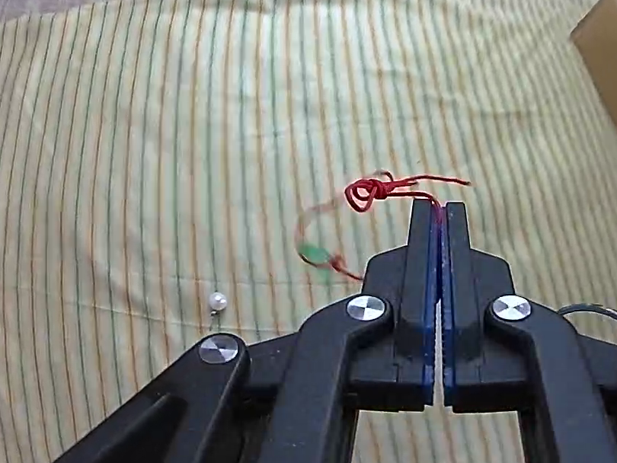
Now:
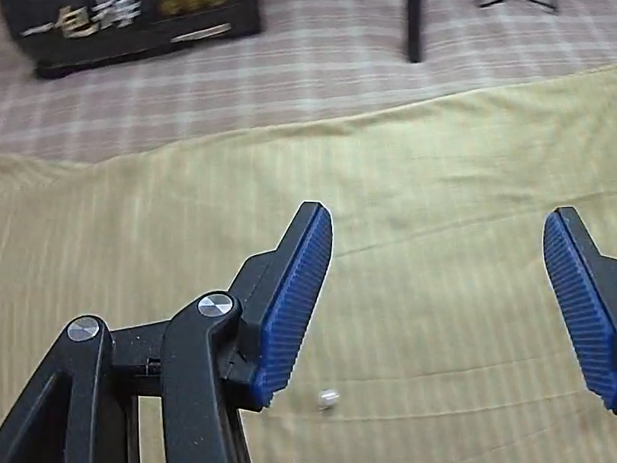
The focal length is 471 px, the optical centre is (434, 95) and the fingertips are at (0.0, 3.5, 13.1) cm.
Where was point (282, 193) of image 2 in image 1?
[190, 67]
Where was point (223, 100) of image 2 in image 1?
out of view
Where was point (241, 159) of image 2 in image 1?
[152, 26]
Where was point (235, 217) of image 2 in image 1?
[136, 89]
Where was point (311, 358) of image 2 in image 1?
[203, 254]
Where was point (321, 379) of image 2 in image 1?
[211, 279]
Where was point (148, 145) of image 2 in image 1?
[58, 6]
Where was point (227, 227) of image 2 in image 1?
[126, 99]
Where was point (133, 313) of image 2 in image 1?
[17, 192]
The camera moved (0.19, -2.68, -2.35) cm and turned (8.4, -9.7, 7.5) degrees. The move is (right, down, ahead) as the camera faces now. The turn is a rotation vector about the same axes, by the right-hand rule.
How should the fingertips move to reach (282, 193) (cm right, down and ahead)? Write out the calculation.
Match in image 1: (190, 67)
Lens distortion: too large to triangulate
Depth ≈ 28.9 cm
Right of the camera ≈ -9.9 cm
Down from the camera ≈ 6.4 cm
From the fingertips = (right, down, depth) - fingertips = (-9.9, 6.4, 28.9) - (0.0, 3.5, 13.1) = (-9.9, 2.9, 15.8) cm
Between the fingers? no
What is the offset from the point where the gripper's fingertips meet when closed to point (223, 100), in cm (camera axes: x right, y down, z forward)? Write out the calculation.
Match in image 1: out of view, so can't triangulate
Depth ≈ 33.2 cm
Right of the camera ≈ -16.0 cm
Down from the camera ≈ 0.4 cm
From the fingertips = (right, down, depth) - fingertips = (-16.0, 0.4, 33.2) - (0.0, 3.5, 13.1) = (-16.0, -3.1, 20.1) cm
Between the fingers? no
